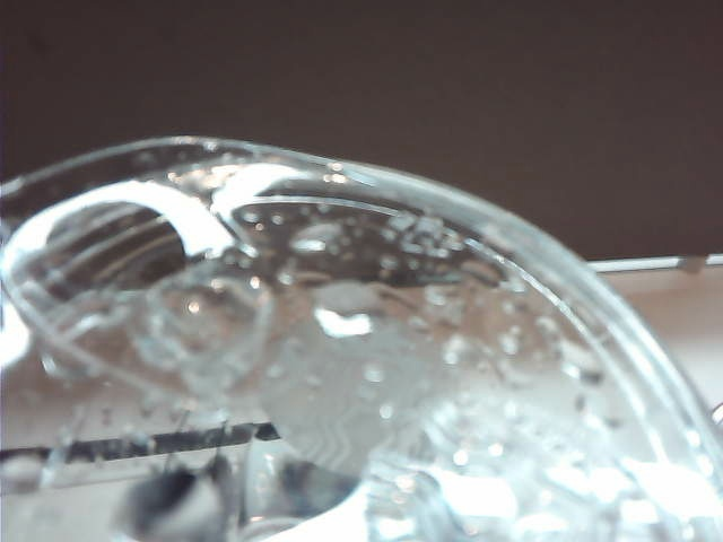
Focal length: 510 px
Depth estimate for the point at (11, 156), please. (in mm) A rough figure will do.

Maybe 310 mm.

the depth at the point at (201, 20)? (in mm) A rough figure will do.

Roughly 285 mm from the viewpoint.

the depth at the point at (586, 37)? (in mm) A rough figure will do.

Depth: 341 mm.

